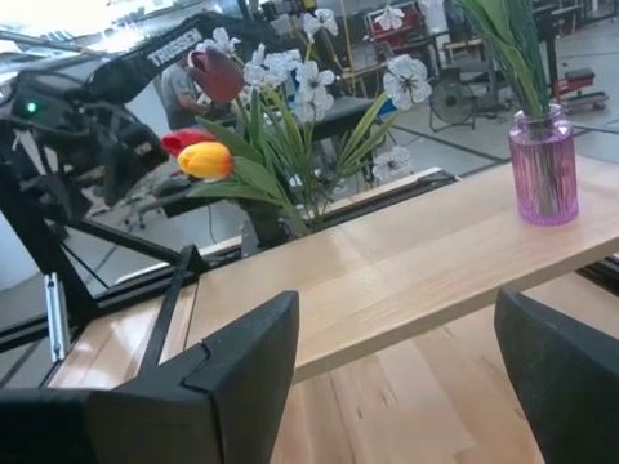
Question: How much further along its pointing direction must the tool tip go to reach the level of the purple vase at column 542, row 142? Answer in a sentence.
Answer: The forward distance from the fingertips along the gripper's pointing direction to the purple vase at column 542, row 142 is 20.6 cm.

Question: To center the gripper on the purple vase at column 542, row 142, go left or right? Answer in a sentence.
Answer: Relative to the gripper, the purple vase at column 542, row 142 is on the right.

